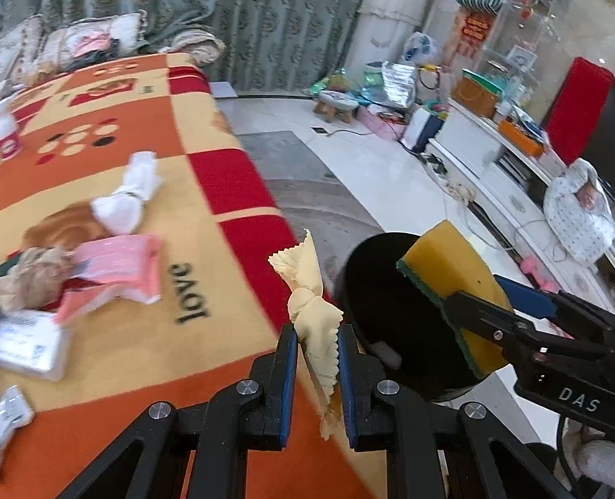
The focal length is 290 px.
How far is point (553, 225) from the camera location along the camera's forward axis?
987 mm

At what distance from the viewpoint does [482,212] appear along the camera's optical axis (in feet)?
4.532

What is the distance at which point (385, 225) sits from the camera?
1117mm

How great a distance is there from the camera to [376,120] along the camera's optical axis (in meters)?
1.722

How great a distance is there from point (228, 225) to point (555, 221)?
1433 mm

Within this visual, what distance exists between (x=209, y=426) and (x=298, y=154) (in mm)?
1386

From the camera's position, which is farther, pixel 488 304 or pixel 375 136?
pixel 375 136

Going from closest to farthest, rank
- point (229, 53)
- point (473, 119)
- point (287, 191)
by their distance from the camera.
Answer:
point (287, 191), point (473, 119), point (229, 53)

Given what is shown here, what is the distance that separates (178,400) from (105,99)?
59.8 centimetres

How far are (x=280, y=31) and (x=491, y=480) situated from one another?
2.304m

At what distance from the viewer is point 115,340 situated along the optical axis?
0.165 metres

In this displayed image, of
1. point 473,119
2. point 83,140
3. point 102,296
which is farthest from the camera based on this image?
point 473,119

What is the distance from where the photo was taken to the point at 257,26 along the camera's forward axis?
153.7 cm

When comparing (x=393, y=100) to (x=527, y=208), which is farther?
(x=393, y=100)

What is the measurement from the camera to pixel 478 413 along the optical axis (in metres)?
0.058

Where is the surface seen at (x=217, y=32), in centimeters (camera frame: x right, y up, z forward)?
(-60.6, 145.9, 145.3)

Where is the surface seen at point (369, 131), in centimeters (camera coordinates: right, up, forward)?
(40.7, 79.1, 177.6)

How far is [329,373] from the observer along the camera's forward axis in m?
0.108

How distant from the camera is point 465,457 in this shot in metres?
0.049

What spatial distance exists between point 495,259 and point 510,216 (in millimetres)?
284

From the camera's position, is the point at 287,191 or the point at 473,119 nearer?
the point at 287,191

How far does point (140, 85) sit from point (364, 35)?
1.933m

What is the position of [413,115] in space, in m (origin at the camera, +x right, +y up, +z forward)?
(0.691, 0.901, 1.678)
